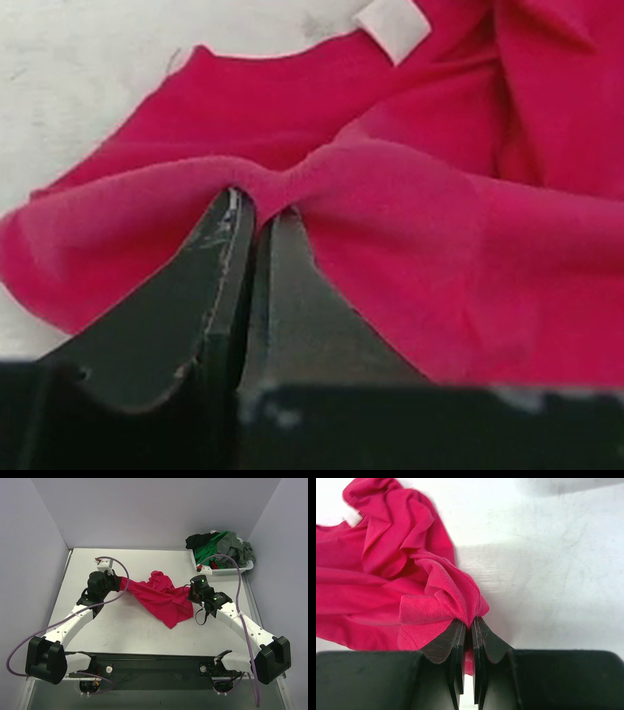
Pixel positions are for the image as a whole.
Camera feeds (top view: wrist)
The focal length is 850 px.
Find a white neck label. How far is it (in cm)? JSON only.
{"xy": [392, 27], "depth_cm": 37.9}
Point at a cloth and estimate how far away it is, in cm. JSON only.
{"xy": [571, 218], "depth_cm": 32.0}
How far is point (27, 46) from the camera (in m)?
0.35
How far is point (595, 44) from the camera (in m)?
0.38
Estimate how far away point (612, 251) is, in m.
0.33
